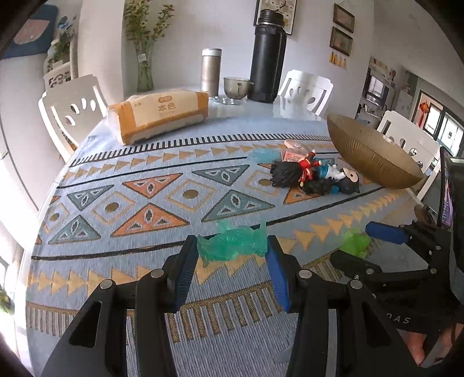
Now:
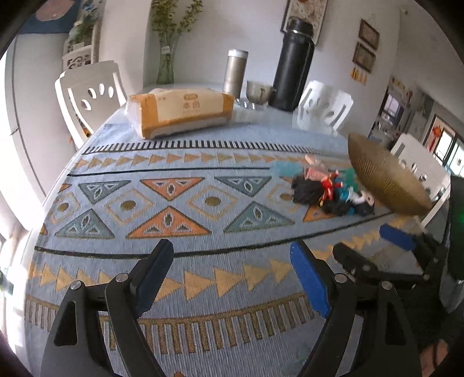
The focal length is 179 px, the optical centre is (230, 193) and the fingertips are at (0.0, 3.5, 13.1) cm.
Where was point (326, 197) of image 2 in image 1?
[305, 177]
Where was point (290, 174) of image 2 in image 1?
[268, 160]
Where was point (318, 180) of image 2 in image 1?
[295, 161]
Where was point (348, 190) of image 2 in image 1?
[328, 167]
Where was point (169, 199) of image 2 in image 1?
[149, 196]
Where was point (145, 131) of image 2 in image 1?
[124, 137]
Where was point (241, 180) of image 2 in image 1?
[218, 171]
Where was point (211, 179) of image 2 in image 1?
[189, 174]
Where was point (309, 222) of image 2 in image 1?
[290, 204]
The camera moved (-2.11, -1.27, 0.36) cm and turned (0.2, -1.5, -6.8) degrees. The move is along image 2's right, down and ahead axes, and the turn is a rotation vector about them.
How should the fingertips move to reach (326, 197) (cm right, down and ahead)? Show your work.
In image 1: (305, 177)
Lens distortion: too large to triangulate
Estimated depth ≈ 21.4 cm
Right of the camera ≈ 12.8 cm
Down from the camera ≈ 0.5 cm
From the fingertips = (right, down, depth) − fingertips = (12.8, 0.5, 21.4) − (0.0, 3.5, 13.1) = (12.8, -3.0, 8.3) cm
Is that point where the fingertips would close? no
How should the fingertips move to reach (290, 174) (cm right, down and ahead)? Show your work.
In image 1: (268, 160)
Lens distortion: too large to triangulate
Estimated depth ≈ 27.5 cm
Right of the camera ≈ 9.7 cm
Down from the camera ≈ -3.1 cm
From the fingertips = (right, down, depth) − fingertips = (9.7, -3.1, 27.5) − (0.0, 3.5, 13.1) = (9.7, -6.6, 14.4) cm
Is that point where the fingertips would close? no
